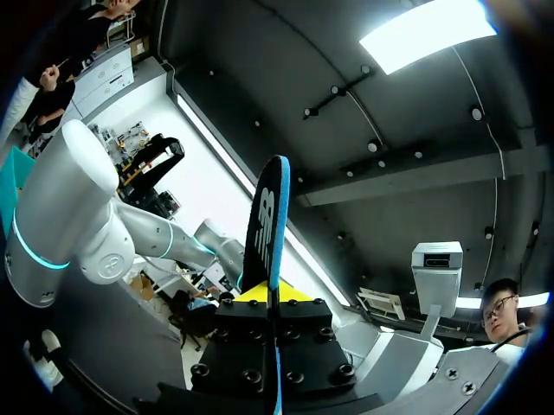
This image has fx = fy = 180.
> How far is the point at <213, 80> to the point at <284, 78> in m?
1.63 metres
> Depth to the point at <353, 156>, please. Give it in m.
2.26 metres
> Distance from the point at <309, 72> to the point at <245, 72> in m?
1.26 metres
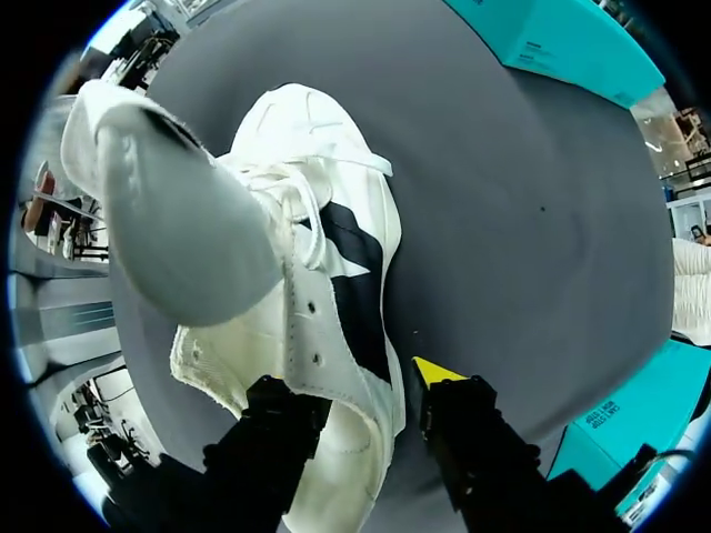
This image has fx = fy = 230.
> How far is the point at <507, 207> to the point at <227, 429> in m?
0.36 metres
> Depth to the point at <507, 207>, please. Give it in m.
0.16 metres
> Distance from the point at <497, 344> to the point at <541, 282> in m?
0.06 metres
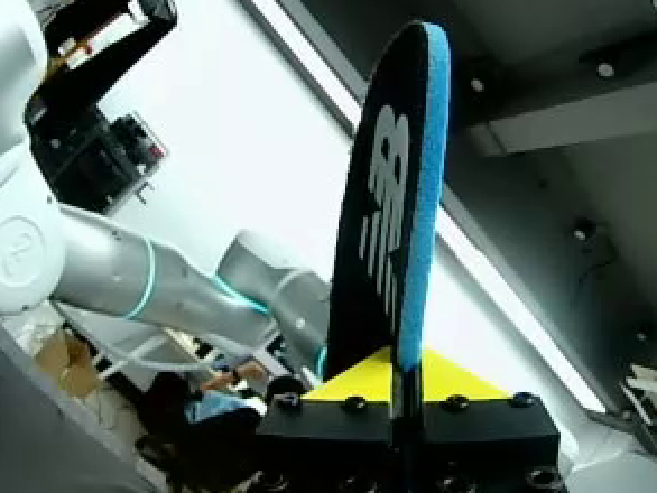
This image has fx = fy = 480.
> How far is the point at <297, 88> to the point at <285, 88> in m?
0.08 metres
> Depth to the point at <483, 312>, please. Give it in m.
3.77 metres
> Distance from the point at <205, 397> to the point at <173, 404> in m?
0.36 metres
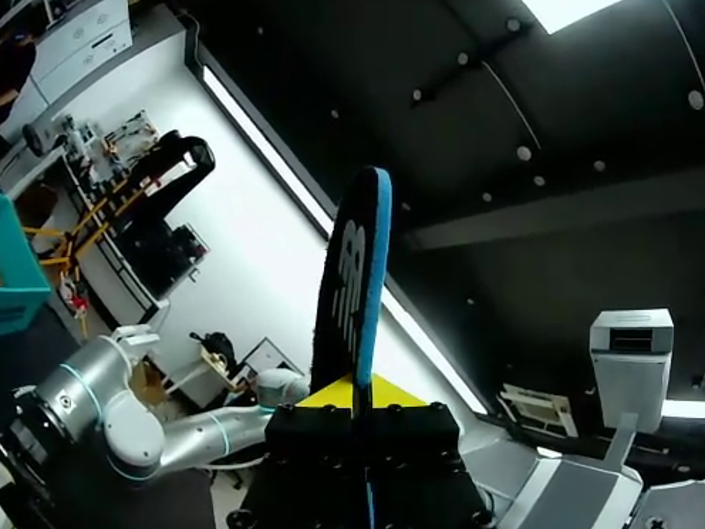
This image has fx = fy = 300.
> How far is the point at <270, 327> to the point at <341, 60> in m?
2.83 metres
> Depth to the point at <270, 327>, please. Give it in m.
3.03 metres
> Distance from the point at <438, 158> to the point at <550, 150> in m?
1.10 metres
